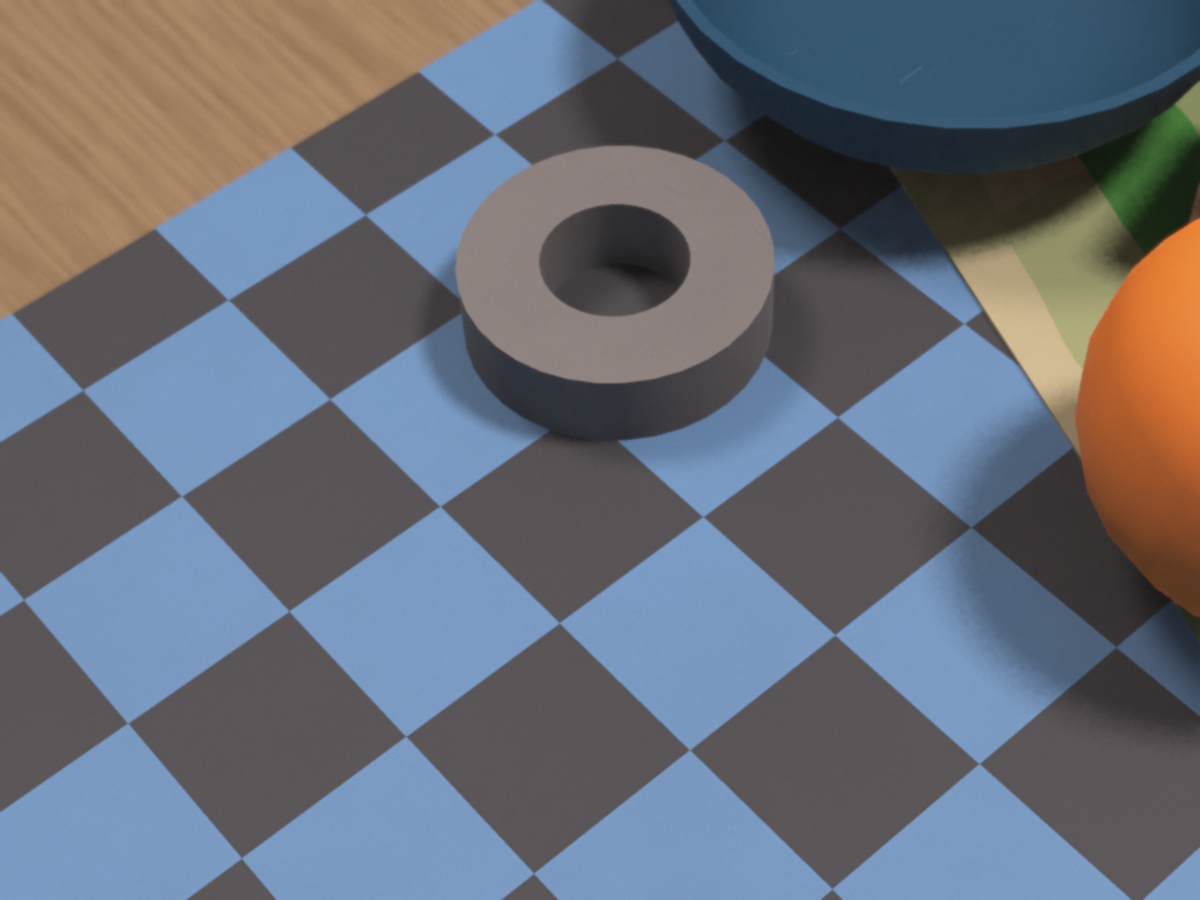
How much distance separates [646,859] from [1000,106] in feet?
0.671

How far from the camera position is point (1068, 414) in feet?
1.470

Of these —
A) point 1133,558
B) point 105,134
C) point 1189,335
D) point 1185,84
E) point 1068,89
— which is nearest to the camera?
point 1189,335

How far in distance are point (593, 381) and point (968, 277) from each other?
93 mm

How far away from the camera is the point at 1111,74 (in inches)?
19.67

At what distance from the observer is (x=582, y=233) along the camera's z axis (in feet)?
1.540

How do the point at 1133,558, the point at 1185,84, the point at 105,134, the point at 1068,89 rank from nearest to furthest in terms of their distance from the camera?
the point at 1133,558 → the point at 1185,84 → the point at 1068,89 → the point at 105,134

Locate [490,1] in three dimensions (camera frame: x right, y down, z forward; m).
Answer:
(-0.096, -0.395, 1.903)

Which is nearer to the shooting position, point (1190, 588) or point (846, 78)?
point (1190, 588)

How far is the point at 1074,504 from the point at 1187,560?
58 millimetres

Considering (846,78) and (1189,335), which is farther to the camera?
(846,78)

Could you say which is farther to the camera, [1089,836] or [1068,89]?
[1068,89]

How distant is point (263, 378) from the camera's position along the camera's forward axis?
0.464m

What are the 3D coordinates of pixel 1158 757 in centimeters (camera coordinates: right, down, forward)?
(10.3, 5.7, 40.0)

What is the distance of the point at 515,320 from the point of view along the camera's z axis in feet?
1.462

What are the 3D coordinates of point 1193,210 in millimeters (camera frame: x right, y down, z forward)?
(126, -51, 460)

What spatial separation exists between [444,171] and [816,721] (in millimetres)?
166

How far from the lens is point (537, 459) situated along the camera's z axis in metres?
0.448

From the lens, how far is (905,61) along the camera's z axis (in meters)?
0.508

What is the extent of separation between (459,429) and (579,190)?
0.195ft

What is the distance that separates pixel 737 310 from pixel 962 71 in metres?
0.102

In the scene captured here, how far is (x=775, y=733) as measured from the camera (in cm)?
40.6

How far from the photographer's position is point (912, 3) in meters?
0.520
